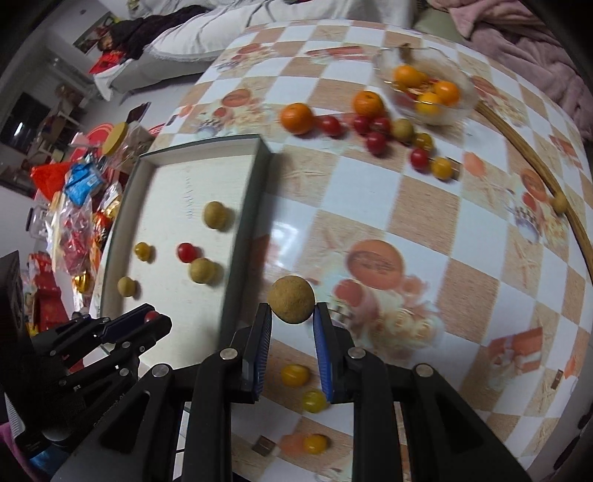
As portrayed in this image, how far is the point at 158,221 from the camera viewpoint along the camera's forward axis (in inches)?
10.21

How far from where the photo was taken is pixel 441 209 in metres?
0.177

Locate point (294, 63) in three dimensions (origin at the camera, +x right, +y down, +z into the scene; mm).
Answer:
(5, -294, 263)

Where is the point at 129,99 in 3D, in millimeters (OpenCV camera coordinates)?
(-1768, -1681, 1595)

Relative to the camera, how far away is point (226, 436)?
0.045 meters

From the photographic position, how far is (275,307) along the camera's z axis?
0.113 metres

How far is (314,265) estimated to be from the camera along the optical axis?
20.1 cm

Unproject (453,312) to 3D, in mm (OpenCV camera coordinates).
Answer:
(142, 52, 159)

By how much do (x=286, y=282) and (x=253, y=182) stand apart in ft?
0.411

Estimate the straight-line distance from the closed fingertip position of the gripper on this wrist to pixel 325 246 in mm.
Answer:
89

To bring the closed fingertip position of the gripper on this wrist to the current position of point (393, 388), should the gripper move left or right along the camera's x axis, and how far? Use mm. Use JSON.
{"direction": "right", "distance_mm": 35}

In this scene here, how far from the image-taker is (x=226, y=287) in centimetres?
18.2

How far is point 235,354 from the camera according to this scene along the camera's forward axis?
0.078m

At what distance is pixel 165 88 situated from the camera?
1352 mm

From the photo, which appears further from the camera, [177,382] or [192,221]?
[192,221]

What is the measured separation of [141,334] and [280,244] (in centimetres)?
14.4

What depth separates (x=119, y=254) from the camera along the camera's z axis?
25.7 cm

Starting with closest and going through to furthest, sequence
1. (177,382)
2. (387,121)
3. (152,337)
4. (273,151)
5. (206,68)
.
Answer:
1. (177,382)
2. (152,337)
3. (387,121)
4. (273,151)
5. (206,68)

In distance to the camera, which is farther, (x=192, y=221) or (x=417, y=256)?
(x=192, y=221)

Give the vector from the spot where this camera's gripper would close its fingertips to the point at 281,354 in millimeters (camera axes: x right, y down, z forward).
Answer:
(-9, 56, 65)

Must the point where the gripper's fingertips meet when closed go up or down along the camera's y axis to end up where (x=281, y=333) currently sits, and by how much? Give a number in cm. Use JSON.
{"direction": "down", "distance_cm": 3.7}

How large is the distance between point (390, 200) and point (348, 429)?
0.219 m

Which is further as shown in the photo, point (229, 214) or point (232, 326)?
point (229, 214)

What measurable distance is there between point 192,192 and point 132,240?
0.122m

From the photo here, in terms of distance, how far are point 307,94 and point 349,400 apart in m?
0.310

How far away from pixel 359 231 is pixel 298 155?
0.104m

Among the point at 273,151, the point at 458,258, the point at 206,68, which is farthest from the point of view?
the point at 206,68
